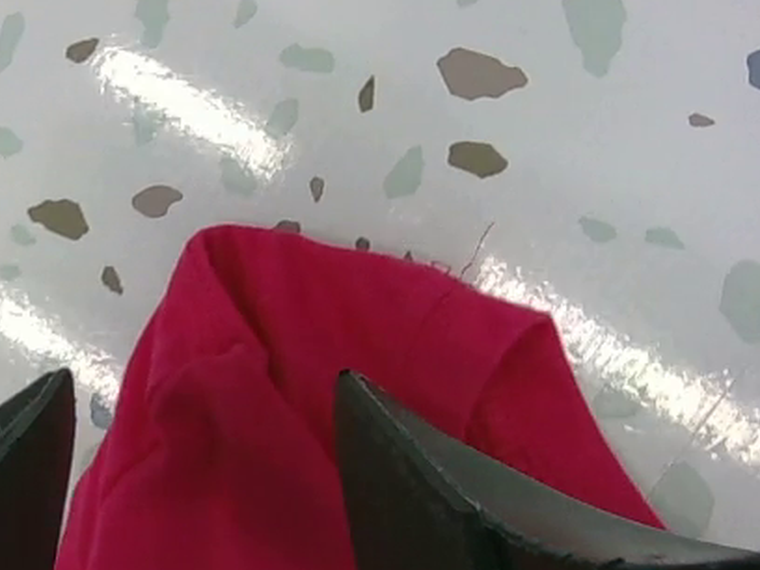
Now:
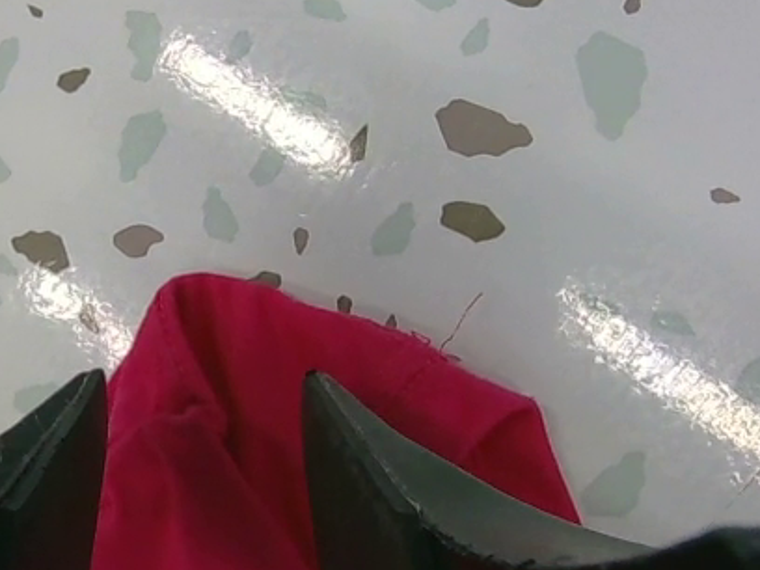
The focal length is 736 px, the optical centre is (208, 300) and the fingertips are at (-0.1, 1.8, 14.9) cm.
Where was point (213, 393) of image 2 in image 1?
[253, 333]
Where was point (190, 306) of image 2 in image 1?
[219, 256]
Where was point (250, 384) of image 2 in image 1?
[285, 321]
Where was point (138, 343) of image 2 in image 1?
[171, 293]
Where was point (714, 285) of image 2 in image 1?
[698, 202]
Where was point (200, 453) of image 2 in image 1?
[244, 387]
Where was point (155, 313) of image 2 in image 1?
[186, 264]
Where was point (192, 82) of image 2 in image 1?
[201, 47]
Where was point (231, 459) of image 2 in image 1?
[277, 391]
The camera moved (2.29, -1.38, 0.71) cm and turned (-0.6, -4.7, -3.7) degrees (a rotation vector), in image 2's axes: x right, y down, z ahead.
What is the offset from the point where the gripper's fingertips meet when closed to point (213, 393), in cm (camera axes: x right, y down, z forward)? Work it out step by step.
Same point in image 1: (253, 333)
Lens distortion: small
With the camera's turn undone = (253, 333) rotated by (0.6, 4.7, 3.7) degrees = (312, 330)
Shift in x = 312 - 213 = 99 px
Pixels from centre = 312 - 208 = 104 px
Depth = (focal length * move right - pixels from centre * move ahead) / shift = (736 * 2.29 - 104 * 0.71) / 99 = (1685.44 - 73.84) / 99 = 1611.6 / 99 = 16.3 cm
Right of the camera = (x - centre x) * depth / focal length = (213 - 208) * 16.3 / 736 = 0.1 cm
Down from the camera = (y - centre y) * depth / focal length = (393 - 300) * 16.3 / 736 = 2.1 cm
Offset = (right, down, depth) - fingertips = (0.1, 2.1, 16.3) - (-0.1, 1.8, 14.9) = (0.2, 0.3, 1.4) cm
Would the fingertips close on that exact spot? maybe
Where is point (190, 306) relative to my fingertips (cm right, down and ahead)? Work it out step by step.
Same point in image 1: (219, 256)
Lens distortion: small
With the camera's turn undone = (219, 256) rotated by (0.6, 4.7, 3.7) degrees = (283, 251)
Shift in x = 283 - 190 = 93 px
Pixels from centre = 283 - 208 = 75 px
Depth = (focal length * move right - pixels from centre * move ahead) / shift = (736 * 2.29 - 75 * 0.71) / 93 = (1685.44 - 53.25) / 93 = 1632.19 / 93 = 17.6 cm
Right of the camera = (x - centre x) * depth / focal length = (190 - 208) * 17.6 / 736 = -0.4 cm
Down from the camera = (y - centre y) * depth / focal length = (306 - 300) * 17.6 / 736 = 0.1 cm
Offset = (right, down, depth) - fingertips = (-0.4, 0.1, 17.6) - (-0.1, 1.8, 14.9) = (-0.3, -1.7, 2.7) cm
Would the fingertips close on that exact spot? no
